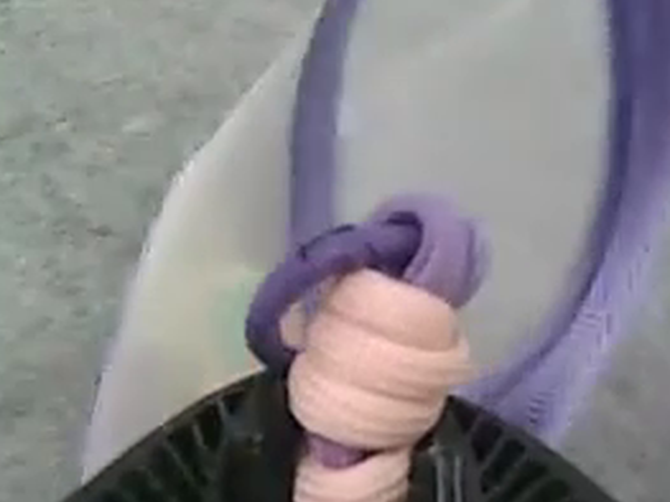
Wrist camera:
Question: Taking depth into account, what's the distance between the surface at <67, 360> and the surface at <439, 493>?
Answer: ~24.5 cm.

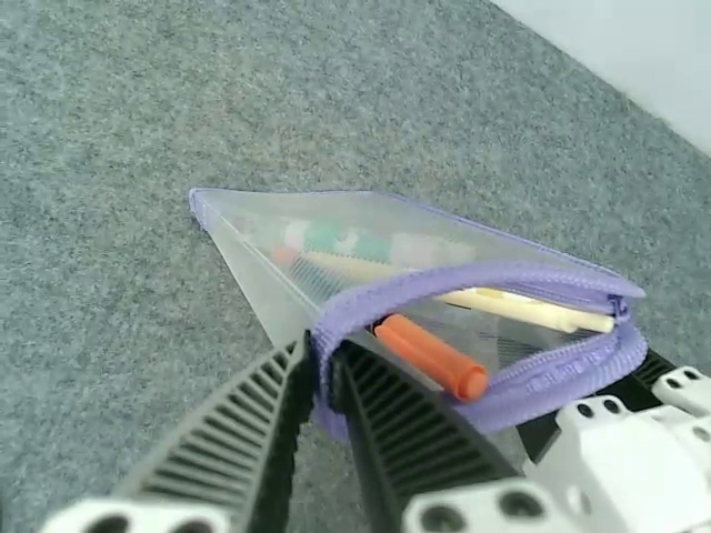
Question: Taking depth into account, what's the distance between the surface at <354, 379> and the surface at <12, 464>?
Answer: ~21.9 cm.

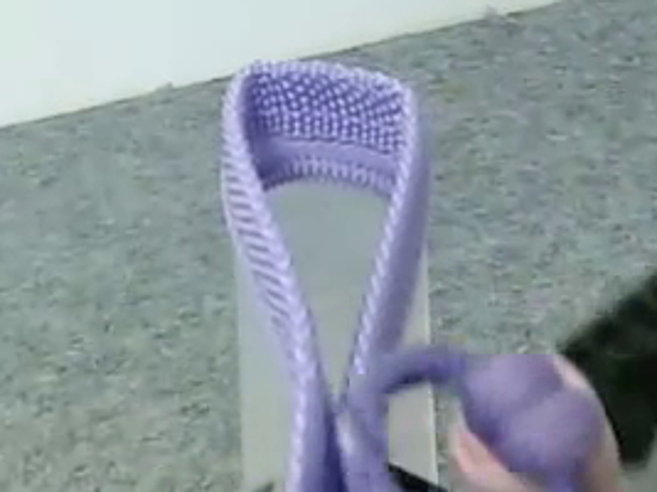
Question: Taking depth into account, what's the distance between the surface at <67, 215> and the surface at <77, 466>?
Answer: ~13.8 cm.

